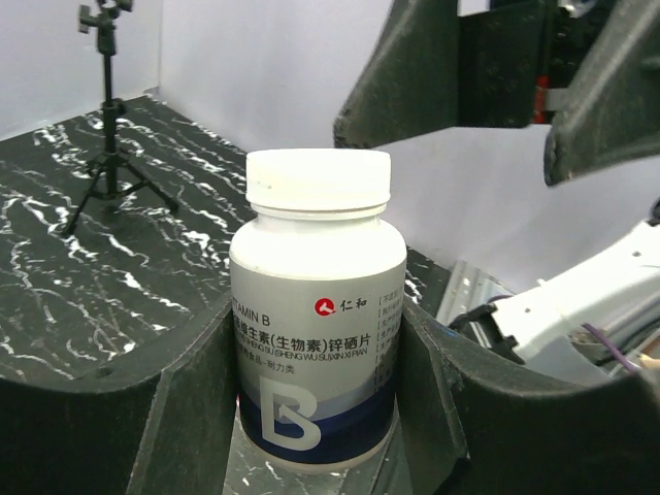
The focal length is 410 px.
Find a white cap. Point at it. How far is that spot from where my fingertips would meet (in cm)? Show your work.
Where the fingertips would meet: pixel (317, 300), depth ≈ 14.9 cm
White cap: pixel (328, 179), depth ≈ 9.3 cm
Forward = object depth - fingertip depth = 9.3 - 14.9 = -5.6 cm
Right of the fingertips ≈ 0.3 cm
Down from the fingertips ≈ -3.4 cm
Distance = sqrt(forward^2 + right^2 + down^2) = sqrt((-5.6)^2 + 0.3^2 + (-3.4)^2) = 6.6 cm
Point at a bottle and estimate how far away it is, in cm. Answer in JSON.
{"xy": [317, 265], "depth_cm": 9.5}
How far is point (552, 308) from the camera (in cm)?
44.3
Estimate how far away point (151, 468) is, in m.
0.07
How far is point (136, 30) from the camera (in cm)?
76.7
